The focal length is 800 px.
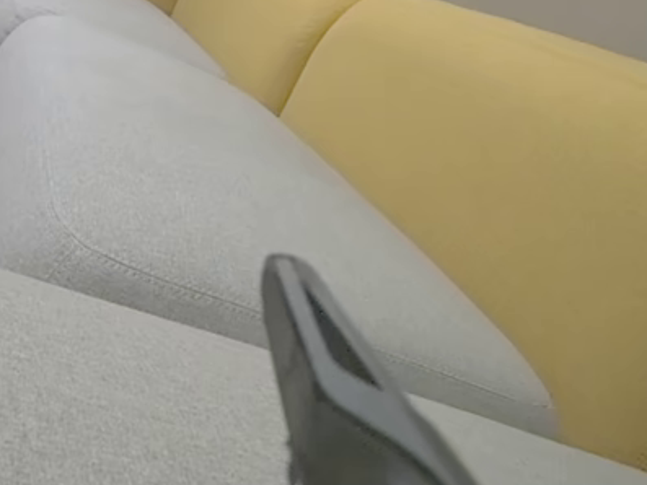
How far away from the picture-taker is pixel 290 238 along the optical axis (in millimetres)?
788

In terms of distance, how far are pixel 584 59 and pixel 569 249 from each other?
0.991 feet

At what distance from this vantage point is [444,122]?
1.269 m

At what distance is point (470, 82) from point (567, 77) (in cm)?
16.6

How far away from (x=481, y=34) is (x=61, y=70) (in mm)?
657

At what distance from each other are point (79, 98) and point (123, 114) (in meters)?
0.072

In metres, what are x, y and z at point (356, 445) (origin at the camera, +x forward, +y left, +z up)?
(0.082, -0.003, -0.020)

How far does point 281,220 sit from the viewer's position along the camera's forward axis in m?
0.813

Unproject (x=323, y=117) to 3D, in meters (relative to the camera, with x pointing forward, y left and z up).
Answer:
(1.576, 0.004, 0.239)

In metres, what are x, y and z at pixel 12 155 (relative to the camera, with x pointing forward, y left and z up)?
(0.794, 0.323, 0.093)

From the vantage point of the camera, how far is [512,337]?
0.999m

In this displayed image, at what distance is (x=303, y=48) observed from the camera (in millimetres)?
1790

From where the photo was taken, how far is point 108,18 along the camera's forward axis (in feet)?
5.769

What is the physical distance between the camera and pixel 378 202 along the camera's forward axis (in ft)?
4.323

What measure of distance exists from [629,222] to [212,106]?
1.907 ft

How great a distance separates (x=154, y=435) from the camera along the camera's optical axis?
32.9 cm

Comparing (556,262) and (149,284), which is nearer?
(149,284)

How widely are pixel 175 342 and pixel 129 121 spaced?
50.2cm

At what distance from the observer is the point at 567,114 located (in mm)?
1071
